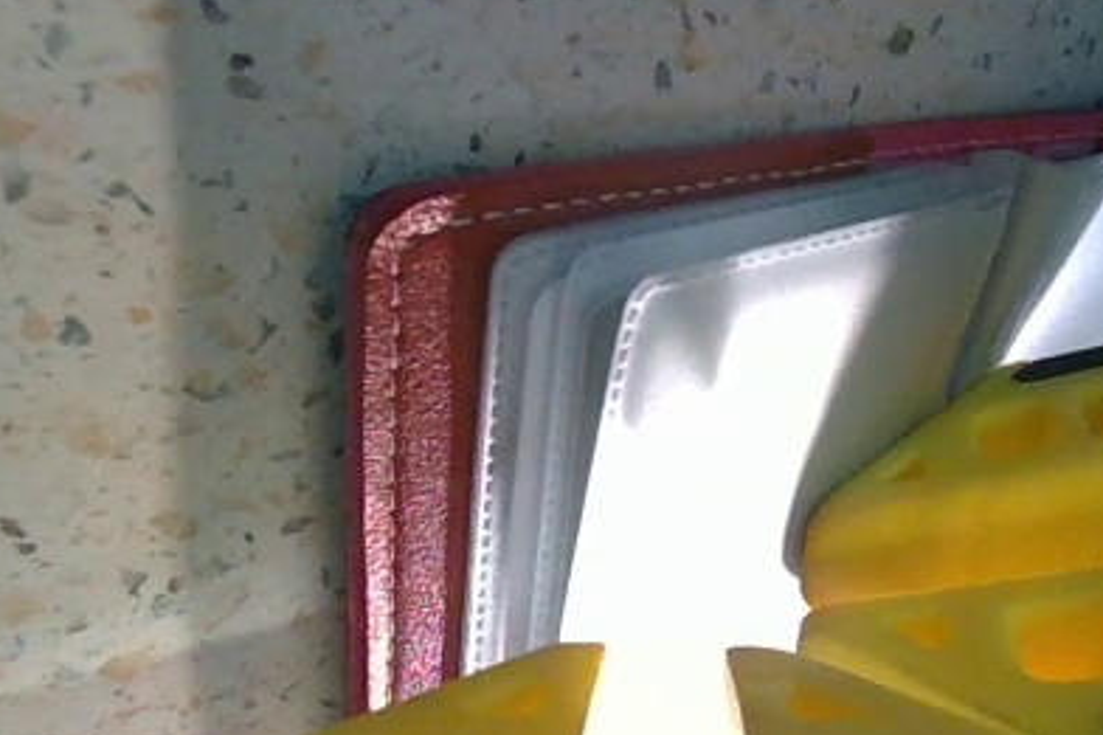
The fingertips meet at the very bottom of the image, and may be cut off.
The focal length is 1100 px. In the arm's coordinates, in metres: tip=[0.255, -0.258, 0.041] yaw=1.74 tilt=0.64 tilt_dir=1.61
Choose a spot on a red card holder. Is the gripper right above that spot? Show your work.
Red card holder: pixel (429, 243)
Where the gripper would land: (526, 544)
Gap right in the image ≈ -0.005 m
Gap up in the image ≈ 0.035 m
Image right, in the arm's axes = (cos(yaw), sin(yaw)) = (cos(1.74), sin(1.74)) = (-0.168, 0.986)
Image up, in the arm's axes = (-sin(yaw), cos(yaw)) = (-0.986, -0.168)
Move = gap right * image right + gap up * image up = -0.005 * (-0.168, 0.986) + 0.035 * (-0.986, -0.168) = (-0.034, -0.011) m
New position = tip + move = (0.255, -0.258) + (-0.034, -0.011) = (0.221, -0.269) m
Length of the move = sqrt((-0.034)^2 + (-0.011)^2) = 0.036 m
Lined up (within 0.02 m)? 0.036 >= 0.02, so no
